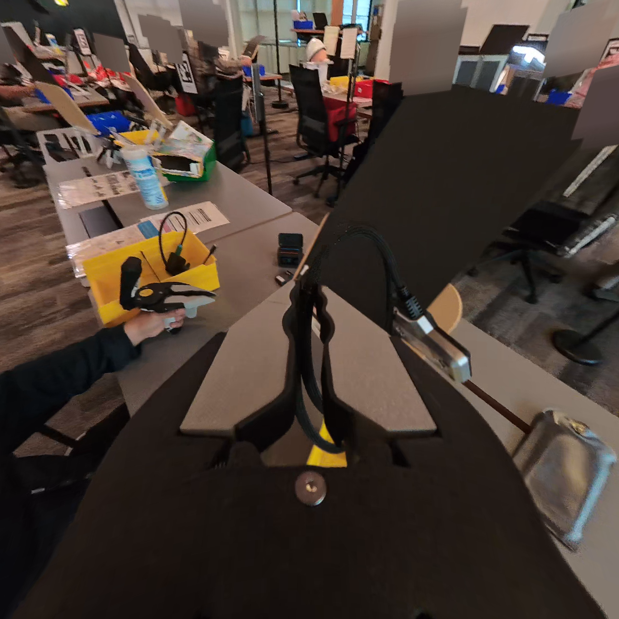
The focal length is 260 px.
depth reading for the grey table at [241, 261]:
0.846 m
range the grey table at [241, 261] to the surface at [332, 152]:
2.336 m
the silver pouch at [562, 469] depth value:
0.447 m
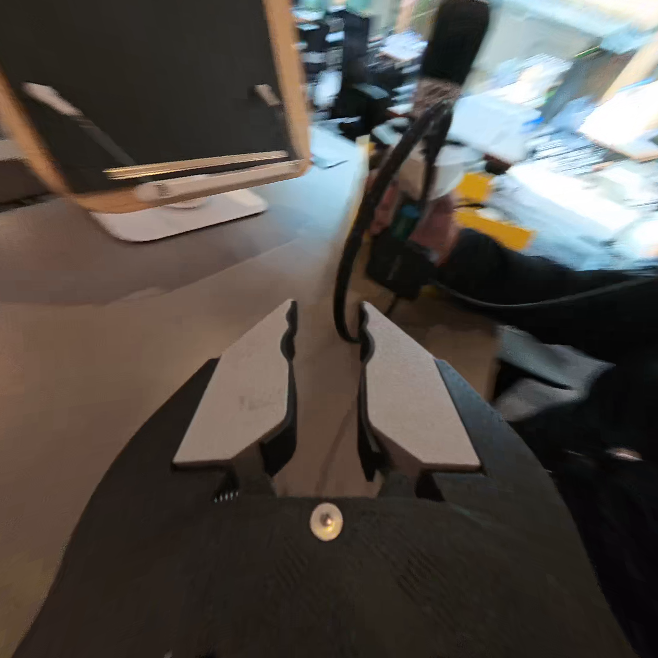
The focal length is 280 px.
depth reading for the surface at [607, 39]:
3.866 m
range the surface at [646, 40] to the white stand at [185, 218]:
6.775 m
the white stand at [185, 218] depth value:
0.392 m
